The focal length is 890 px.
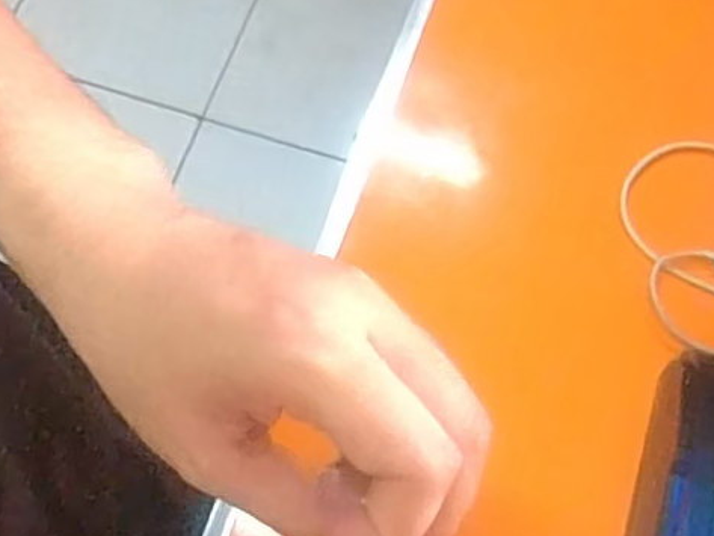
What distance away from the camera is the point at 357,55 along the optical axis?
1612 millimetres

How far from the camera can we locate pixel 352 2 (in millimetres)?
1620

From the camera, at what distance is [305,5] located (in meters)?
1.642

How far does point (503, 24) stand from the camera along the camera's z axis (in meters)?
1.314

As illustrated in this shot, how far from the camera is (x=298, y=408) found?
8.67 inches

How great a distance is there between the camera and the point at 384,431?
20.8cm

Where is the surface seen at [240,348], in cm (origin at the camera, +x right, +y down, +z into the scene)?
(-2.8, 2.0, 22.3)

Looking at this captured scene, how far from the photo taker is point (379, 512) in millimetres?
213

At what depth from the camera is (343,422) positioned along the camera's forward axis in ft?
0.701

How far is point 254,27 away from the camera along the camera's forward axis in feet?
5.416

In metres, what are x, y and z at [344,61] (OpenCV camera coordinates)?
(-0.019, -0.365, 1.616)

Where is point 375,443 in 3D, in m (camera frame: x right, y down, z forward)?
(0.004, 0.042, 0.210)
